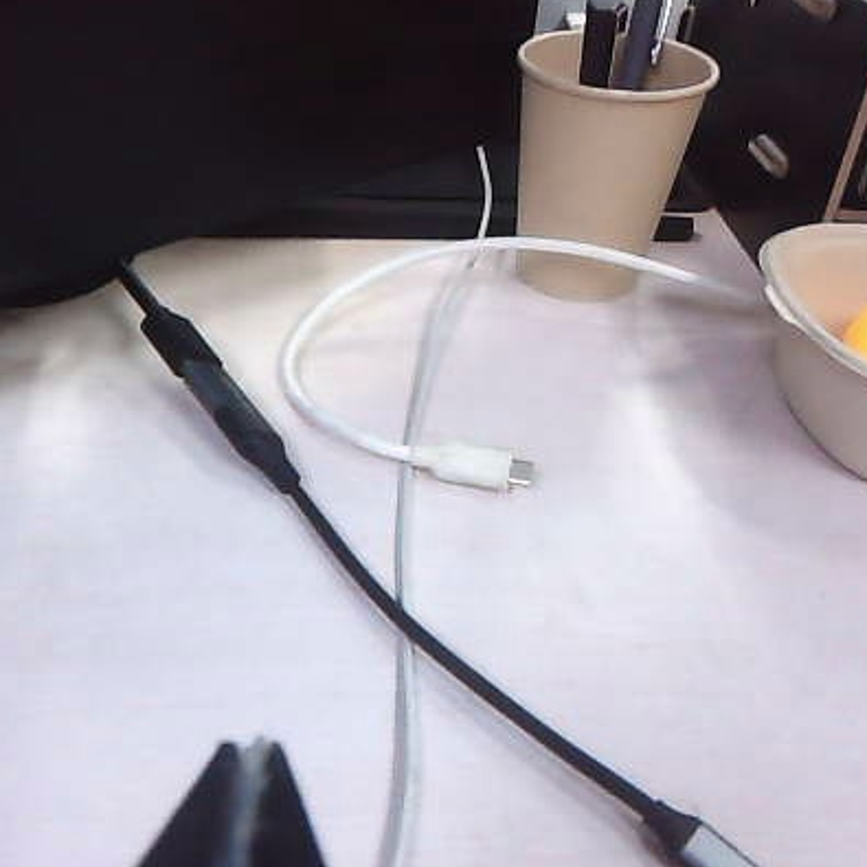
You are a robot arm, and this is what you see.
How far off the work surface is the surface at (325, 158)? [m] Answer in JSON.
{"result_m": 0.061}
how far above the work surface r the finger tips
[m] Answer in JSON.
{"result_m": 0.128}
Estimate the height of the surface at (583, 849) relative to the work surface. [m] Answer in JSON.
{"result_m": 0.000}
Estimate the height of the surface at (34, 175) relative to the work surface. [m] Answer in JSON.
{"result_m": 0.082}
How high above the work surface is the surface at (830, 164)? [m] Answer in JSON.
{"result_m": 0.062}
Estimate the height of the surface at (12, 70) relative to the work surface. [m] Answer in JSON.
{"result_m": 0.116}
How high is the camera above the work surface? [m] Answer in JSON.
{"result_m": 0.215}
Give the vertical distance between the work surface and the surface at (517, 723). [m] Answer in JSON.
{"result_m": 0.000}
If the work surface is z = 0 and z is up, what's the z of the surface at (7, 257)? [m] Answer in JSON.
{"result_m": 0.056}
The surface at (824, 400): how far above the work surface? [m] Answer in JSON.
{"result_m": 0.025}
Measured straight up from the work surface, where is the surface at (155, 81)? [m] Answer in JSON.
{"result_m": 0.104}
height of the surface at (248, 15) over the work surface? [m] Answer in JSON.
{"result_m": 0.120}
